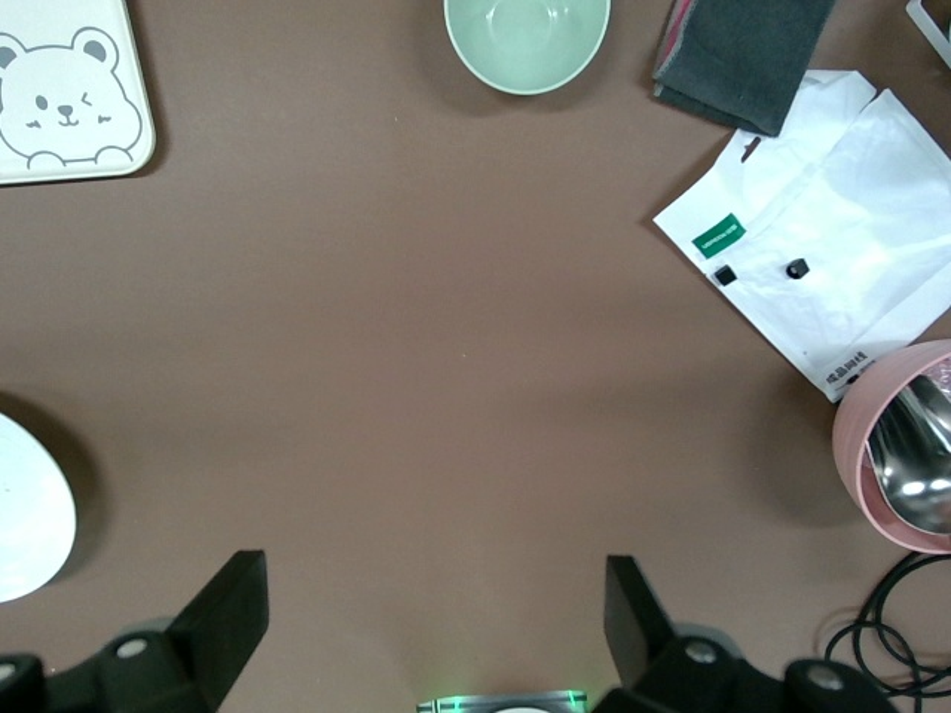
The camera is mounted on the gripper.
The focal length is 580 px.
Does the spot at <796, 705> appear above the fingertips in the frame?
no

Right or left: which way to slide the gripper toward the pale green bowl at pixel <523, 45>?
right

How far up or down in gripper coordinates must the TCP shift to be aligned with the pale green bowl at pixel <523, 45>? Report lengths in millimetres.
up 275 millimetres

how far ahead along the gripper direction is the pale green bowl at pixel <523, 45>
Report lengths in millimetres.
327 millimetres

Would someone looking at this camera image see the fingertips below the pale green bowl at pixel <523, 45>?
yes

